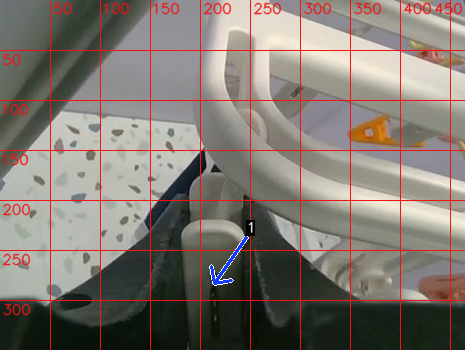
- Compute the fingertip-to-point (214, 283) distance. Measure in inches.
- About 1.7 inches.
